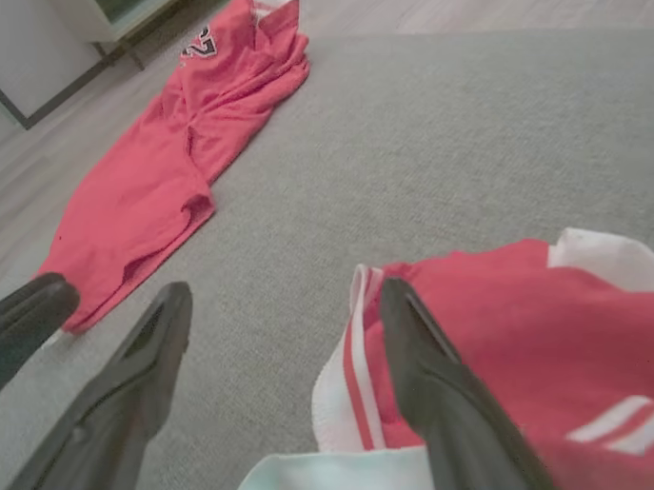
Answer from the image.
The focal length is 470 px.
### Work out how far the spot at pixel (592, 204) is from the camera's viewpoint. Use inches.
around 8.2 inches

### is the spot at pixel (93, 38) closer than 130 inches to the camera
yes

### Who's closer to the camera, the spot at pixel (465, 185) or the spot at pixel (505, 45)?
the spot at pixel (465, 185)

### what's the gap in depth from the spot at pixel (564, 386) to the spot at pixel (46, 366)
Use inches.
around 6.6 inches

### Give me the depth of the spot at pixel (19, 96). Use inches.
around 72.9 inches

